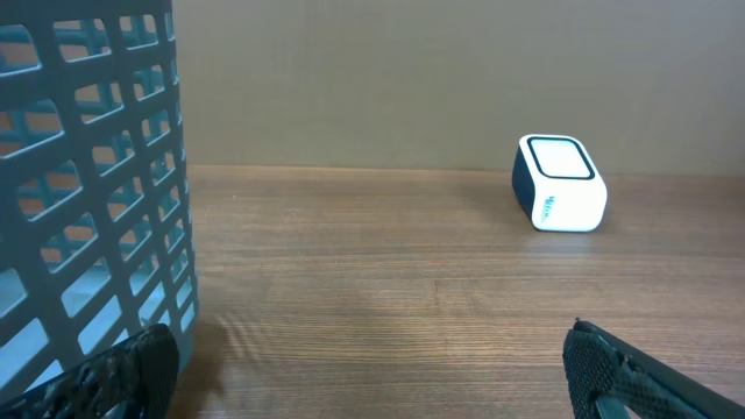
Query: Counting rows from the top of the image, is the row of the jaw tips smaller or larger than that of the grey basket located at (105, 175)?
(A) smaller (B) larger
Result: (B) larger
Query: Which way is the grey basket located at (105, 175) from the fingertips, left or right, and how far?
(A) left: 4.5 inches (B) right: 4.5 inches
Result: (A) left: 4.5 inches
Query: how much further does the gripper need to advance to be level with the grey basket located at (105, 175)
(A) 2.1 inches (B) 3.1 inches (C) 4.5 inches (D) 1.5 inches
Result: (B) 3.1 inches
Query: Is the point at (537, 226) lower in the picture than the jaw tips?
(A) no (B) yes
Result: (A) no
